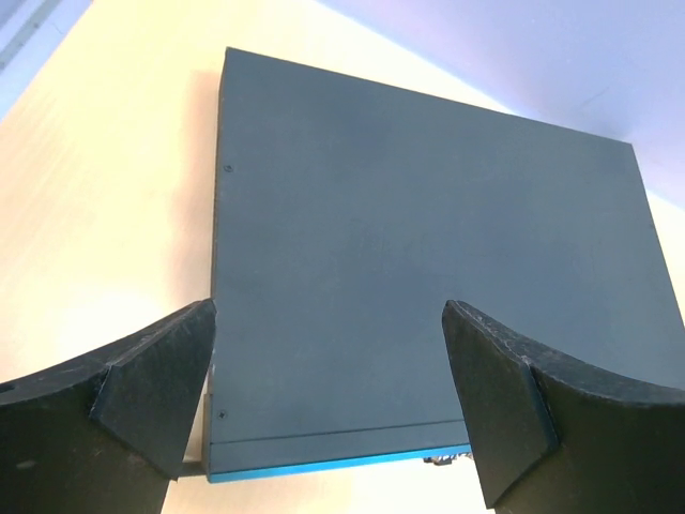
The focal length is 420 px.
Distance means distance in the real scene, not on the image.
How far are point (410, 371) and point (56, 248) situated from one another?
24.4 centimetres

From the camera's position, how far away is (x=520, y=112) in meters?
0.47

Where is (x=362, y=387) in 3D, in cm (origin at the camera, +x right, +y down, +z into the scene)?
(1.1, 8.0, 26.9)

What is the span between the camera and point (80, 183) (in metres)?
0.28

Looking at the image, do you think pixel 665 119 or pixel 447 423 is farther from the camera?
pixel 665 119

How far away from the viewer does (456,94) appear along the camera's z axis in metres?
0.45

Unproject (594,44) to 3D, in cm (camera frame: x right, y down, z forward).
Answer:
(22.9, -20.1, 38.1)

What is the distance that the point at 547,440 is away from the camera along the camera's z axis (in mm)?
76

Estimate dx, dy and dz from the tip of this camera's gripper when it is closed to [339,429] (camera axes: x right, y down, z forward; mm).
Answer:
(2, 86, 105)

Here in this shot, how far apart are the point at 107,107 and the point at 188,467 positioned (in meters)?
0.26

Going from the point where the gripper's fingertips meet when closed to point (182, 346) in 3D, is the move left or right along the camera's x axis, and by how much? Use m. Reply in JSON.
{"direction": "left", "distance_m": 0.042}

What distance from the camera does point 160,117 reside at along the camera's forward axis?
318 mm

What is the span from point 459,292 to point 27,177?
309 mm

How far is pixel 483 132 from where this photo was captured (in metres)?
0.38

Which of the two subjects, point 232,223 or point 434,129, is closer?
point 232,223

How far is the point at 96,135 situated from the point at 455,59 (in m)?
0.34

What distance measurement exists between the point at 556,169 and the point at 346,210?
23.1 centimetres

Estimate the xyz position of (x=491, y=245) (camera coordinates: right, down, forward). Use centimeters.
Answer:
(12.0, -1.4, 34.3)

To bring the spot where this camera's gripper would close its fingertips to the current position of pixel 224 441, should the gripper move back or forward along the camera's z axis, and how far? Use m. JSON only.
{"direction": "forward", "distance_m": 0.079}

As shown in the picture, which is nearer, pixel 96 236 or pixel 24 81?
pixel 96 236

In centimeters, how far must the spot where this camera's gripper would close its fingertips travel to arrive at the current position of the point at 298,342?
12.1

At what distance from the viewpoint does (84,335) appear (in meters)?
0.26

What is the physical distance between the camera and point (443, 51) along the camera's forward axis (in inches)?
16.89

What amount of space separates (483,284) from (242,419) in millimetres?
203

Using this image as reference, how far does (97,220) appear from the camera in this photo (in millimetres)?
280

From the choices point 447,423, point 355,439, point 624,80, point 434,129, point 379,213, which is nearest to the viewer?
point 355,439

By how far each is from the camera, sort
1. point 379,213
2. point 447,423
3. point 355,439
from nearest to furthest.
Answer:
point 355,439, point 447,423, point 379,213
